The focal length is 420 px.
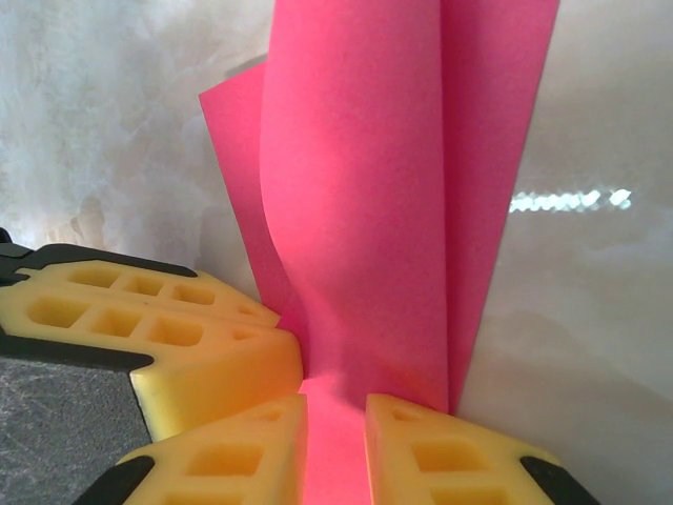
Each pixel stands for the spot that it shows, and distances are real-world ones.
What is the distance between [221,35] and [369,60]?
2.07 inches

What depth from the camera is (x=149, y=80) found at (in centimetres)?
13.2

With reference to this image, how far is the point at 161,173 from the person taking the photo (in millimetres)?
137

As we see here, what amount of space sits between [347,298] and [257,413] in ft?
0.097

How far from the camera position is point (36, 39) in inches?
7.33

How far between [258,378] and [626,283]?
7.3 centimetres

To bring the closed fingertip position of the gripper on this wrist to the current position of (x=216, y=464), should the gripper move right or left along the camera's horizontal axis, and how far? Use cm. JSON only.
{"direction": "left", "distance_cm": 2.1}

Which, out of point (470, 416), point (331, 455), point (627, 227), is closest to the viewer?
point (627, 227)

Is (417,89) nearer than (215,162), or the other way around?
(417,89)

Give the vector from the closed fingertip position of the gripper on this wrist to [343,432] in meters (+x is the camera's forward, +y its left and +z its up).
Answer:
(0.006, -0.001, -0.007)

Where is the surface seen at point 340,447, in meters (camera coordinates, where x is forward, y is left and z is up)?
(0.101, -0.001, -0.047)

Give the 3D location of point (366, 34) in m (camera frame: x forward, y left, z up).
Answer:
(0.075, -0.005, 0.041)

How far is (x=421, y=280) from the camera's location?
0.080m

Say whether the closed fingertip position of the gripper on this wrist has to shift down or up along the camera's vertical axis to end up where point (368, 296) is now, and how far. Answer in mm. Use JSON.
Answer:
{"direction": "up", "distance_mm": 27}

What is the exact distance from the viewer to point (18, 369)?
0.074 m

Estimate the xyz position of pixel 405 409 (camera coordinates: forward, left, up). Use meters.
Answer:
(0.080, -0.013, -0.030)

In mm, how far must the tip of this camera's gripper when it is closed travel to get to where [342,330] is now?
19

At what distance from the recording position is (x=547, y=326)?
2.72 inches

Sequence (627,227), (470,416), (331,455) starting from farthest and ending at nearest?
(331,455) > (470,416) > (627,227)

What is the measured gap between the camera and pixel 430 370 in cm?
8.3

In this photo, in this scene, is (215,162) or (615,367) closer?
(615,367)

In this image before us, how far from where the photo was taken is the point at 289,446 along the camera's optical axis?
0.068m

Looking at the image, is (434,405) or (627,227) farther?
(434,405)

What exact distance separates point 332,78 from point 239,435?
6.8cm

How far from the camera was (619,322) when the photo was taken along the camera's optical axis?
0.062 metres

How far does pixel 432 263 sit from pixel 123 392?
0.063m
